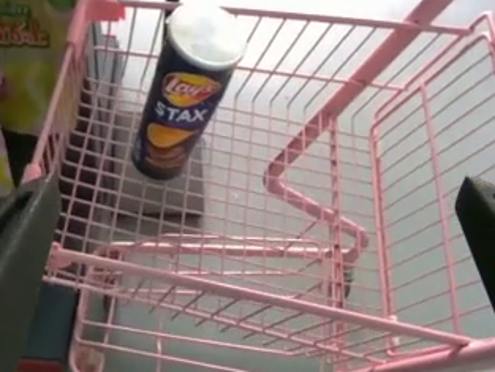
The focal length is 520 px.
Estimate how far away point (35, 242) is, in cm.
10.8
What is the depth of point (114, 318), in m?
1.10
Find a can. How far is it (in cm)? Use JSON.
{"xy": [206, 43], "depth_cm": 43.6}
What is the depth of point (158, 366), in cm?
105.0
